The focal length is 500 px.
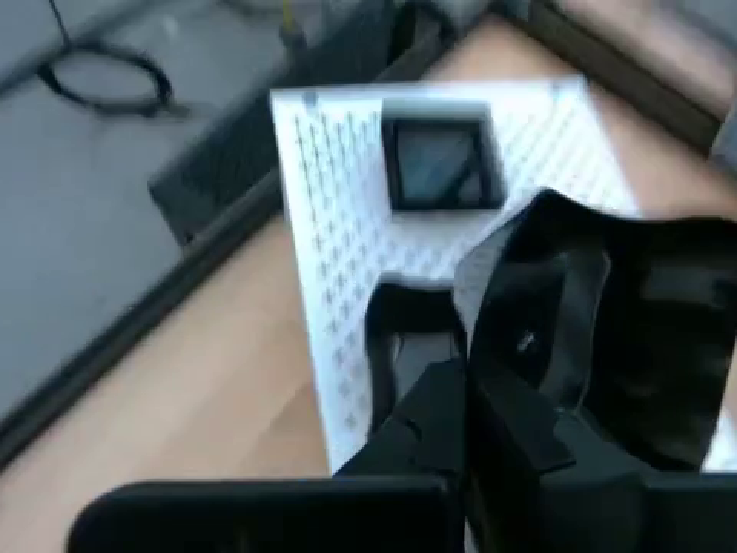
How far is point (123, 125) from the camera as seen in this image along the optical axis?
1464 millimetres

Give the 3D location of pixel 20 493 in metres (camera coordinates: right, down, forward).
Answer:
(-0.222, 0.140, 0.334)

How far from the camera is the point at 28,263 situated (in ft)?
4.168

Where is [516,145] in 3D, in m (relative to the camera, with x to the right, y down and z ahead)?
(0.096, -0.085, 0.315)

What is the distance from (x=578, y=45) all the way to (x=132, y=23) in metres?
1.574

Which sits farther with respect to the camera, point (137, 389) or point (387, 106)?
point (137, 389)

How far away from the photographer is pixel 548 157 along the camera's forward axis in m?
0.314

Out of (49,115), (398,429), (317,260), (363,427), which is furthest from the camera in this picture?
(49,115)

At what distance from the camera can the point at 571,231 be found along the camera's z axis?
12.6 cm

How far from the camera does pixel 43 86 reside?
4.889ft

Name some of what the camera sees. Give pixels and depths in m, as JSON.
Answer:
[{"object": "open", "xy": [442, 162], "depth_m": 0.276}, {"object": "held plate", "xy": [667, 331], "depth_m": 0.120}, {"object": "small glossy black square plate", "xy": [636, 338], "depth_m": 0.122}]

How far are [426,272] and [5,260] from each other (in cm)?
134.7

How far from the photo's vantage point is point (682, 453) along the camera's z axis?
11.9 centimetres

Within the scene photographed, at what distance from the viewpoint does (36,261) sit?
1274mm

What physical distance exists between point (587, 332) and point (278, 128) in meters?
0.233

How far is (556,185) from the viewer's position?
307 millimetres

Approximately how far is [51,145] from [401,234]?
1468mm

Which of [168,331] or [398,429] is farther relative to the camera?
[168,331]
